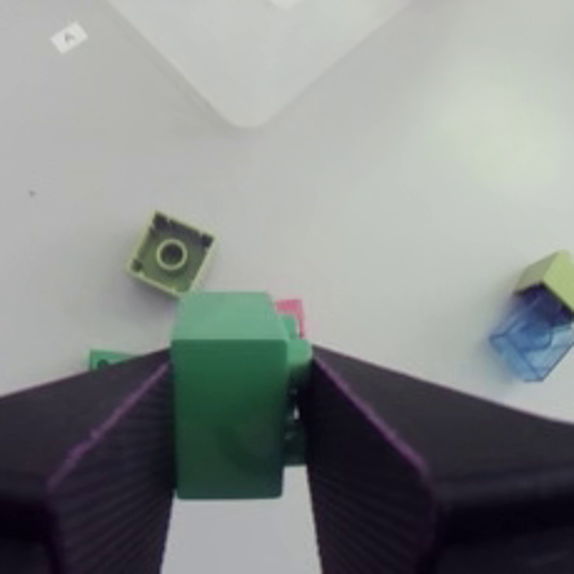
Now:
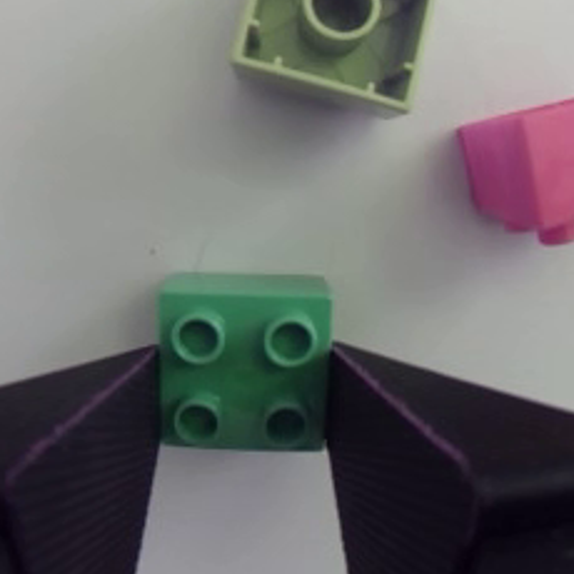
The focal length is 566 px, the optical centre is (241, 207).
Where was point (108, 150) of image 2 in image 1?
[72, 298]
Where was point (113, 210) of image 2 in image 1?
[69, 325]
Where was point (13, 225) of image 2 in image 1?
[22, 321]
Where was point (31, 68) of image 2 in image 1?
[46, 254]
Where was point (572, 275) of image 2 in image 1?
hidden
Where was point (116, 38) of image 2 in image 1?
[85, 251]
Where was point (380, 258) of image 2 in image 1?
hidden
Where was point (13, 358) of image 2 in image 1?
[5, 383]
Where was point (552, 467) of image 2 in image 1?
on the gripper
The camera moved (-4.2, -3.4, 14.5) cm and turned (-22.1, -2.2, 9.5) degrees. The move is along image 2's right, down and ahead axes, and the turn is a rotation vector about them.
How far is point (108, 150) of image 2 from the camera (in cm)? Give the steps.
Same point in image 1: (72, 298)
Lens distortion: too large to triangulate
Depth by eye ≈ 11.7 cm
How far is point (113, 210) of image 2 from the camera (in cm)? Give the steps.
Same point in image 1: (69, 325)
Lens distortion: too large to triangulate
Depth by eye ≈ 11.8 cm
